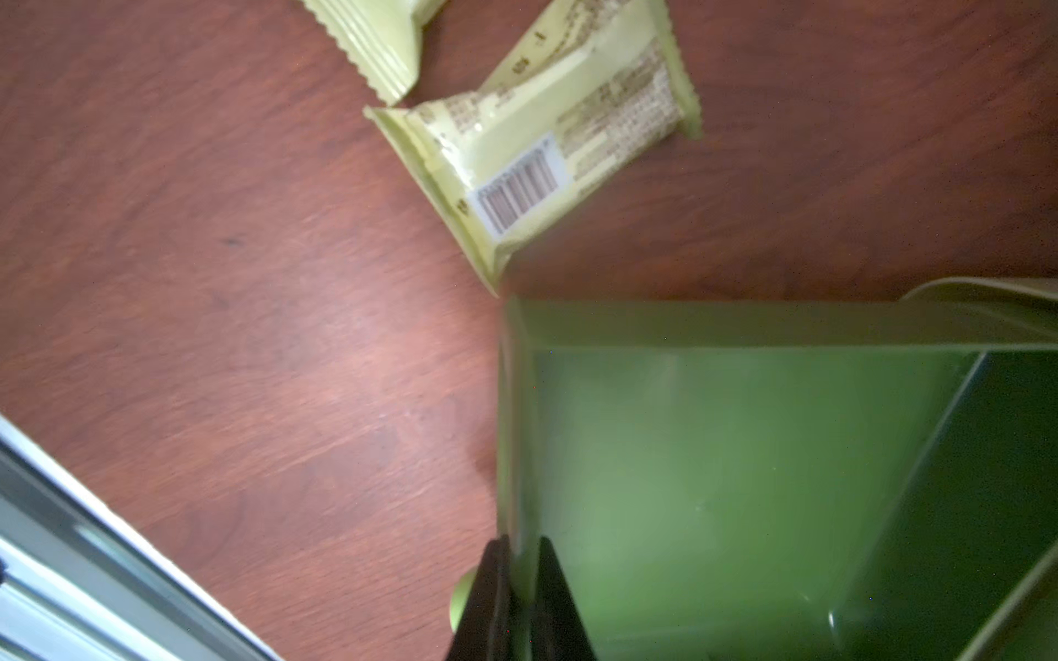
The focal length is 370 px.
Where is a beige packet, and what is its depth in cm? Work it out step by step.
Location: (508, 150)
Opposite edges: (430, 201), (672, 32)
Span in pixels = √((672 − 430)² + (201 − 32)²) = 295 px
True span ≈ 7.9 cm
Distance from the camera = focal length × true span / span in pixels = 370 × 7.9 / 295 = 9.9 cm
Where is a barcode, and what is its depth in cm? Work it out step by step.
Location: (527, 182)
Opposite edges: (481, 217), (561, 156)
Span in pixels = √((561 − 481)² + (217 − 156)²) = 101 px
True span ≈ 2.8 cm
Distance from the camera = focal length × true span / span in pixels = 370 × 2.8 / 101 = 10.3 cm
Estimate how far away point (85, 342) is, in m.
0.12
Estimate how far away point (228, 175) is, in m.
0.11
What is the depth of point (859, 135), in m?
0.13
